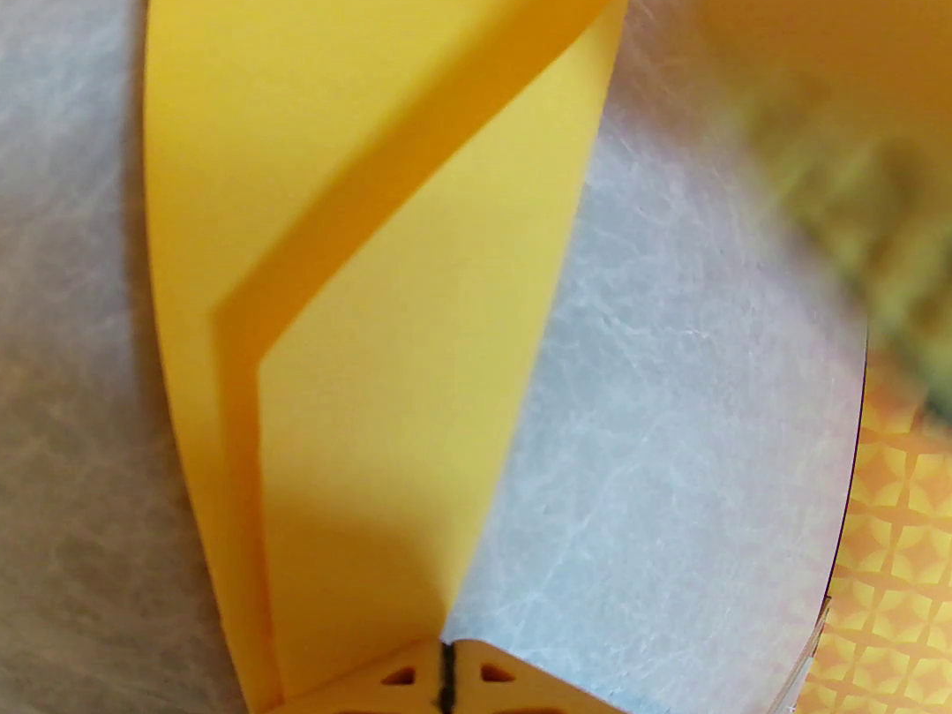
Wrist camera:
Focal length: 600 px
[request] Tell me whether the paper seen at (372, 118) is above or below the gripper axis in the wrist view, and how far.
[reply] In the gripper frame, the vertical correction needed to align with the paper seen at (372, 118) is 8cm up.
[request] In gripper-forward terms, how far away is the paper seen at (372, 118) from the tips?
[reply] The forward distance from the fingertips along the gripper's axis to the paper seen at (372, 118) is 2cm.
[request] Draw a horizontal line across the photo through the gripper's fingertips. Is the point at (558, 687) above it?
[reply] No.
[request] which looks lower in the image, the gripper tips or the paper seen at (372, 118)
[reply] The gripper tips are lower in the image.
